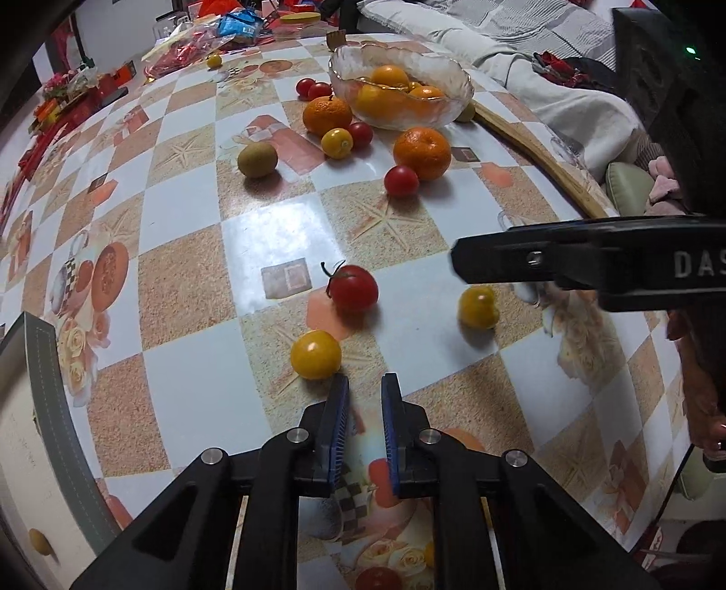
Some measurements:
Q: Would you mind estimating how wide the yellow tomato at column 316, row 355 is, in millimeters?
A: 22 mm
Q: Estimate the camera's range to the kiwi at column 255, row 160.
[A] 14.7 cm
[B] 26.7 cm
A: A
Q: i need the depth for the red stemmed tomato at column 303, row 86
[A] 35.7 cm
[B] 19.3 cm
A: B
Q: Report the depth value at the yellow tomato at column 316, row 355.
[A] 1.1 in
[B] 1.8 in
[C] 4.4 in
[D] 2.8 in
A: C
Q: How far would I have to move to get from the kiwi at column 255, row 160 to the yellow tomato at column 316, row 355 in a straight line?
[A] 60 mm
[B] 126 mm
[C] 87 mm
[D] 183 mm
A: B
